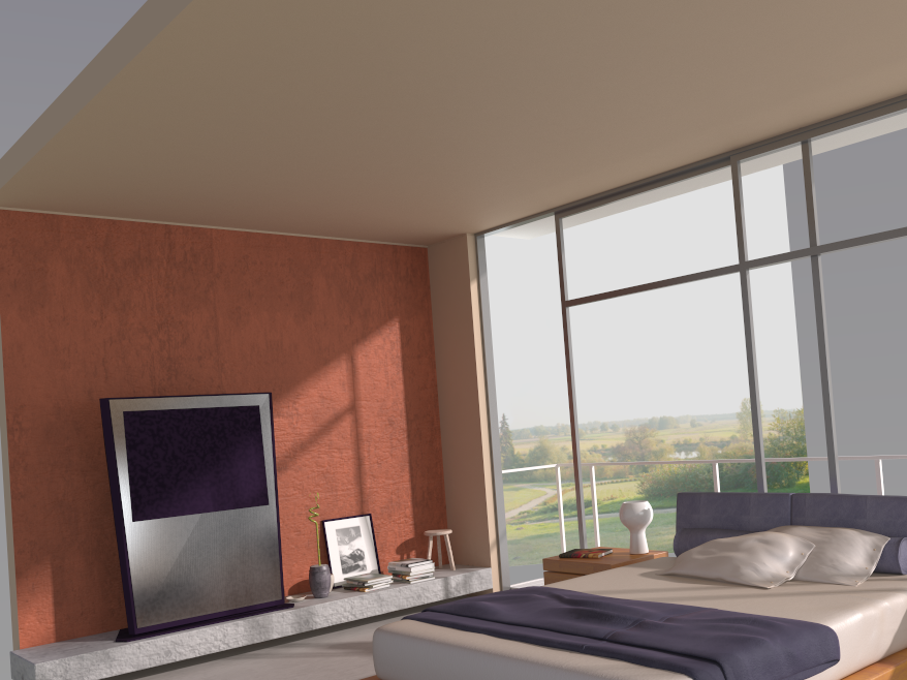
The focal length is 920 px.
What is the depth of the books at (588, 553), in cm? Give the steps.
Edge pixels: (561, 553), (612, 553)
Physical span ≈ 34.4 cm
Span in the image = 612 - 561 = 51 px
Distance from the camera = focal length × physical span / span in the image = 920 × 34.4 / 51 = 620.5 cm
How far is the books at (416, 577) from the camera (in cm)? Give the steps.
Edge pixels: (393, 579), (434, 576)
Physical span ≈ 34.1 cm
Span in the image = √((434 - 393)² + (579 - 576)²) = 41 px
Distance from the camera = focal length × physical span / span in the image = 920 × 34.1 / 41 = 765.2 cm
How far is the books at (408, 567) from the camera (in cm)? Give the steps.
Edge pixels: (387, 569), (435, 565)
Physical span ≈ 38.9 cm
Span in the image = √((435 - 387)² + (569 - 565)²) = 48 px
Distance from the camera = focal length × physical span / span in the image = 920 × 38.9 / 48 = 745.6 cm
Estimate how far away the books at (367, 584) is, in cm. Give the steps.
Edge pixels: (344, 584), (391, 583)
Physical span ≈ 37.5 cm
Span in the image = √((391 - 344)² + (584 - 583)²) = 47 px
Distance from the camera = focal length × physical span / span in the image = 920 × 37.5 / 47 = 734.0 cm
